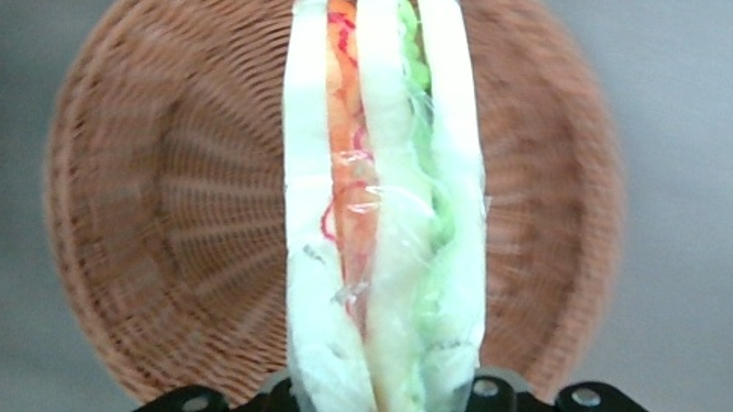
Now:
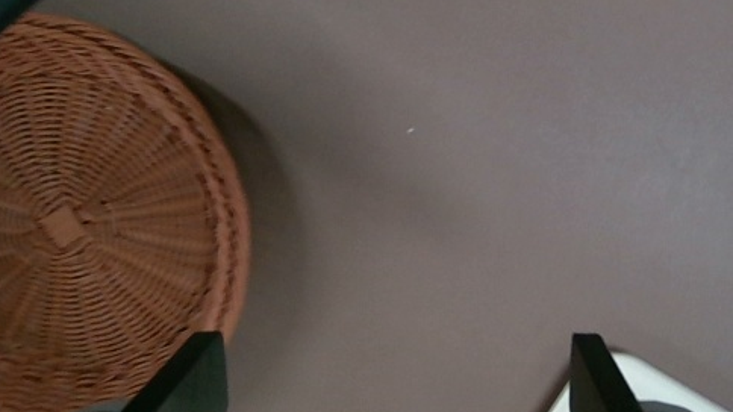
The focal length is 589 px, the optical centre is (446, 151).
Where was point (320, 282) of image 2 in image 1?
[661, 187]
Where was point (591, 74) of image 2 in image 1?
out of view
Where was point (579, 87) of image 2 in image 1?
out of view
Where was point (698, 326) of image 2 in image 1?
out of view
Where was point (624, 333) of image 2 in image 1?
out of view
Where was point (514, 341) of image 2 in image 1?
out of view
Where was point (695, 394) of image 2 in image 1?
out of view
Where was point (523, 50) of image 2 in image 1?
out of view
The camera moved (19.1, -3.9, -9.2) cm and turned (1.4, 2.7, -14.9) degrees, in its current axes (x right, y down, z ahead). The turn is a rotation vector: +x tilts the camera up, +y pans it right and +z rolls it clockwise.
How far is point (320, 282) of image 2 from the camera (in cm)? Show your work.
Same point in image 1: (661, 187)
Lens distortion: small
Without the rotation = (661, 187) rotated by (-1.4, -2.7, 14.9) degrees = (613, 251)
Shift in x = 613 - 320 = 293 px
Pixels from centre = 613 - 446 = 167 px
Depth = (focal length * move right - pixels from centre * move ahead) / shift = (589 * 19.1 - 167 * (-9.2)) / 293 = (11249.9 - (-1536.4)) / 293 = 12786.3 / 293 = 43.6 cm
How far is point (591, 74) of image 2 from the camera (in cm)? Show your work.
Same point in image 1: out of view, so can't triangulate
Estimated depth: about 41.6 cm
